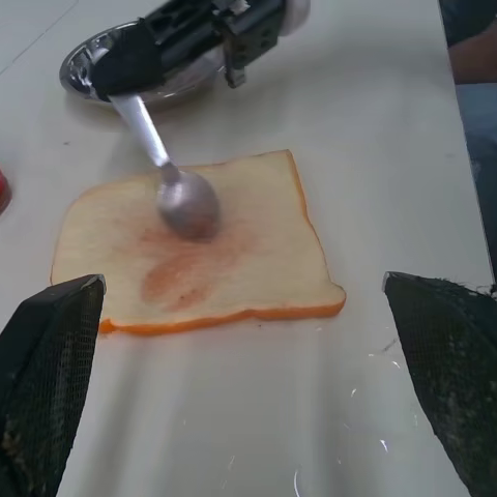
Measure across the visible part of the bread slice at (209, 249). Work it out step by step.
Physical size ≈ 13.1 cm
Opposite edges: (51, 278), (314, 231)
Size in pixels = √((314 - 51)² + (278 - 231)²) = 267 px
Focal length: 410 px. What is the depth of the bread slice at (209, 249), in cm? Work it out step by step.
Depth = focal length × physical size / size in pixels = 410 × 13.1 / 267 = 20.1 cm
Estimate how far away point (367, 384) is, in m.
0.16
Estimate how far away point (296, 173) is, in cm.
22.8
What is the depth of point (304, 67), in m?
0.32
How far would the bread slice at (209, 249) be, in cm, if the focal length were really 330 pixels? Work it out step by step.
Depth = focal length × physical size / size in pixels = 330 × 13.1 / 267 = 16.2 cm
